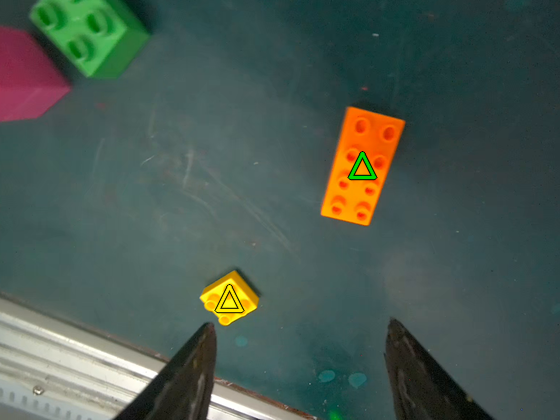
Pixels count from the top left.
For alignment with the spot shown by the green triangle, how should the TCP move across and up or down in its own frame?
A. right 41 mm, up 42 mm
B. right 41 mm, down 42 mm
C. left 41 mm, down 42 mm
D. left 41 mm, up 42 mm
A
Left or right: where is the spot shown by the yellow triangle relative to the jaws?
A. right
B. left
B
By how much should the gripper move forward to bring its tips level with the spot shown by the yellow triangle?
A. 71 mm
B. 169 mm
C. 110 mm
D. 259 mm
A
